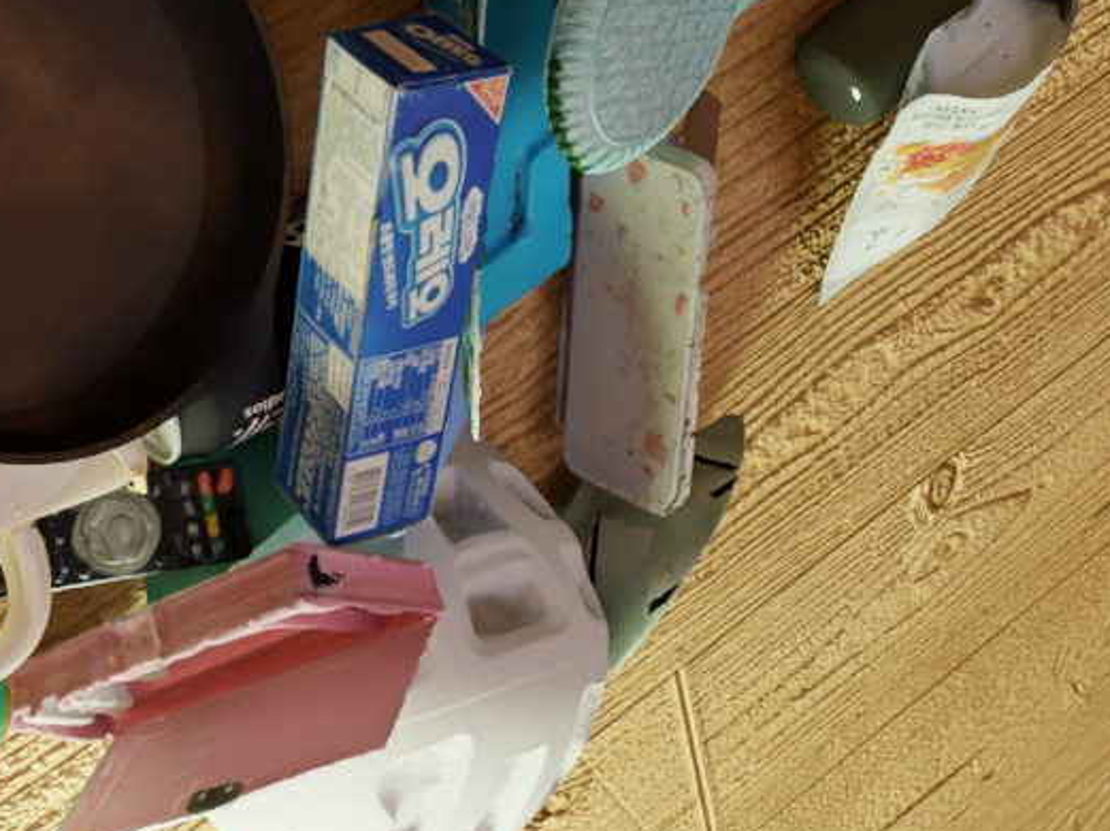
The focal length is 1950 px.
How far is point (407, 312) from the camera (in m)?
0.78
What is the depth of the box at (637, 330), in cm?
103.4
